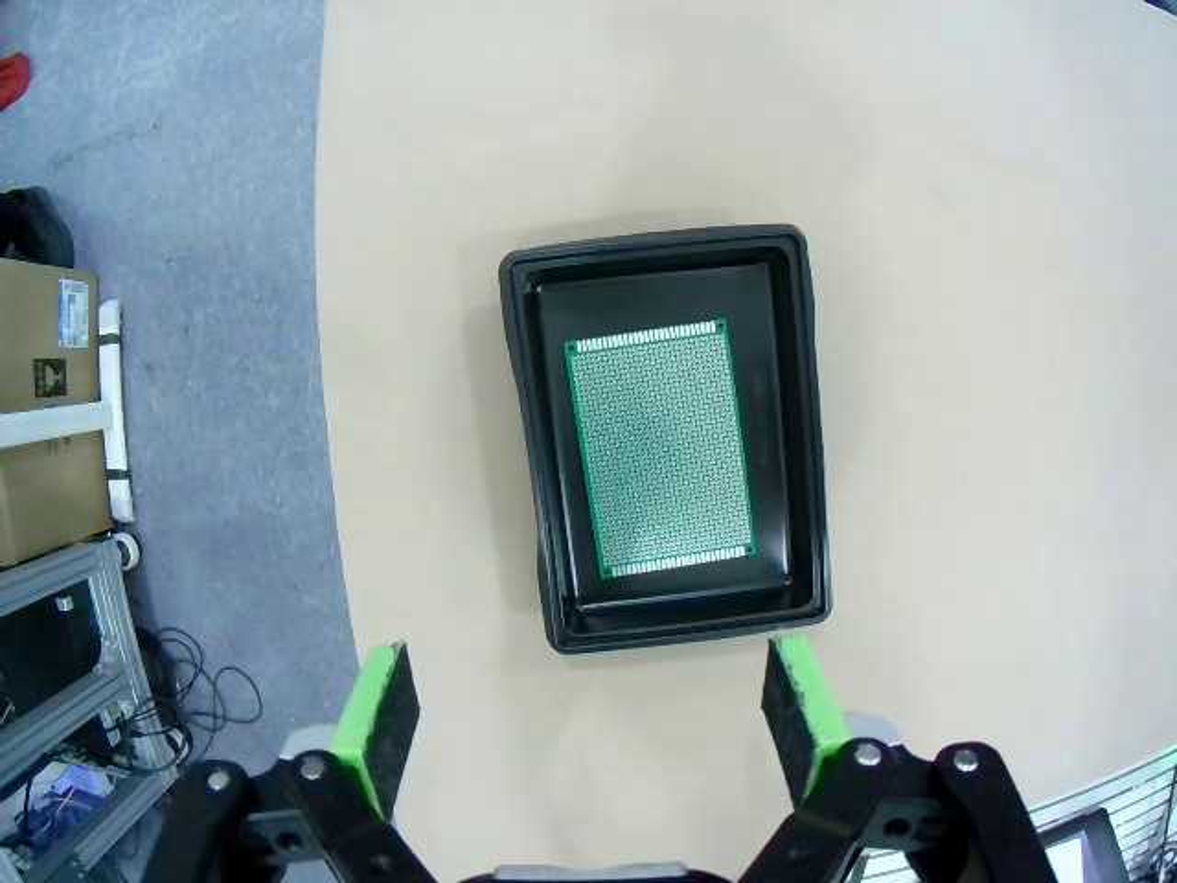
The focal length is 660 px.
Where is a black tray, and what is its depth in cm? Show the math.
Position in the image: (738, 275)
Opposite edges: (649, 233), (697, 639)
Apparent size = √((697 - 649)² + (639 - 233)²) = 409 px
Physical size ≈ 19.2 cm
Distance from the camera = focal length · physical size / apparent size = 660 · 19.2 / 409 = 31.0 cm
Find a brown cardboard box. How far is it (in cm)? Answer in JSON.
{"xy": [56, 504], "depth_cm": 101.2}
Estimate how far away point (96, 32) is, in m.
1.053
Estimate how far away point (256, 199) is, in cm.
113.3
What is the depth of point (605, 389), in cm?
31.9
